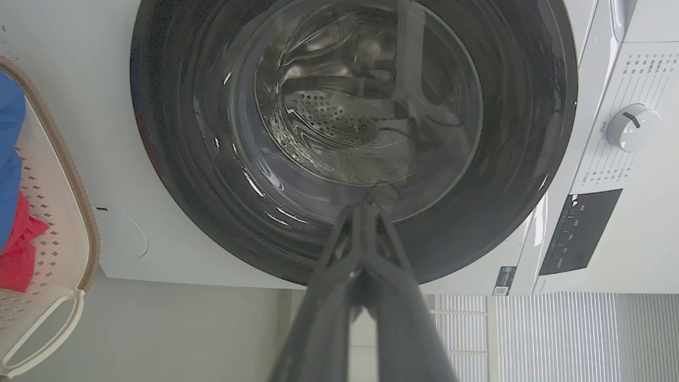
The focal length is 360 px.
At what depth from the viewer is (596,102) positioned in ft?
1.296

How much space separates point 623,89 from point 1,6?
28.59 inches

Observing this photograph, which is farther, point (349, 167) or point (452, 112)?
point (349, 167)

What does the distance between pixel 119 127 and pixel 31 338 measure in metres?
0.267

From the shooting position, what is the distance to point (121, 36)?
1.390 ft

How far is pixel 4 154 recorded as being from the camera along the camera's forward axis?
0.377 metres

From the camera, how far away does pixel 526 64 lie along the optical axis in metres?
0.351

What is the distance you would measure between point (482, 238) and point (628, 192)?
222 mm

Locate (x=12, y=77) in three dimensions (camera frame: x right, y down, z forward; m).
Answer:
(-0.328, -0.114, 0.372)

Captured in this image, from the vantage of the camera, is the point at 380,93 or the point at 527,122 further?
the point at 380,93

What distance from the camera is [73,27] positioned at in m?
0.426

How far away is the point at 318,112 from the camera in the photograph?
490mm

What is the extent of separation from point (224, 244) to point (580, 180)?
490 mm

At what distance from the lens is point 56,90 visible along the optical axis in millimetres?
473

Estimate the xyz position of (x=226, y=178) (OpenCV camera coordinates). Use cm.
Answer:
(-14.3, -1.6, 47.0)

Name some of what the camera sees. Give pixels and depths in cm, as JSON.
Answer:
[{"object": "dial", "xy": [630, 127], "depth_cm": 39.8}]

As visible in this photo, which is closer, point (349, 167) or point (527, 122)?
point (527, 122)

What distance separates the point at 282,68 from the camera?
457 millimetres
